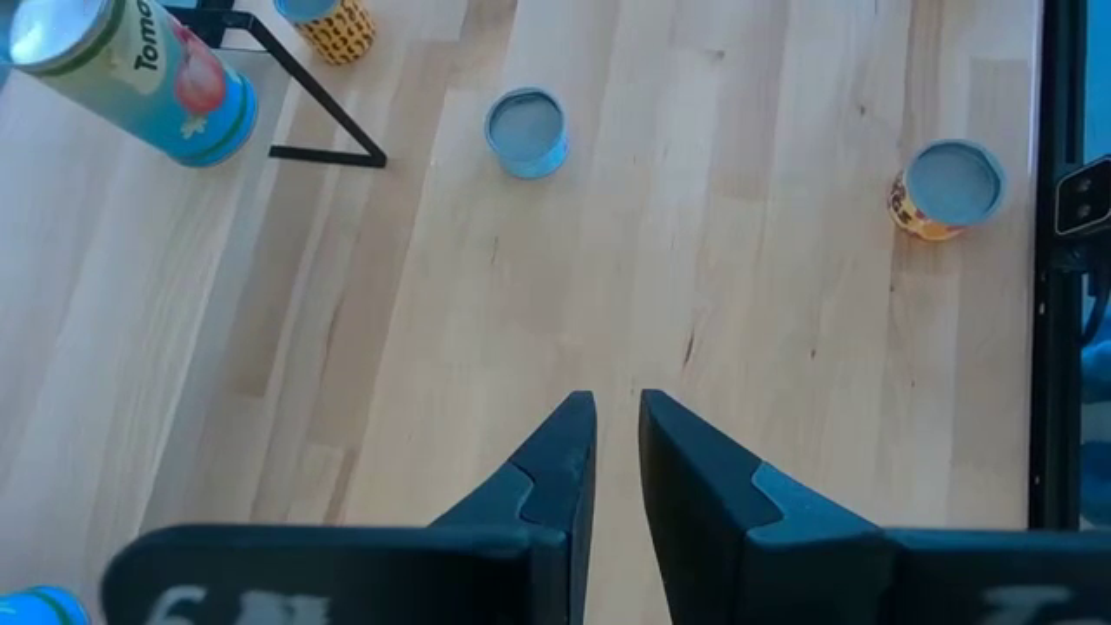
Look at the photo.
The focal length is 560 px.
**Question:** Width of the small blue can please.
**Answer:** 6.6 centimeters

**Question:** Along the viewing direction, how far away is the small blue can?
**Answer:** 45.0 centimeters

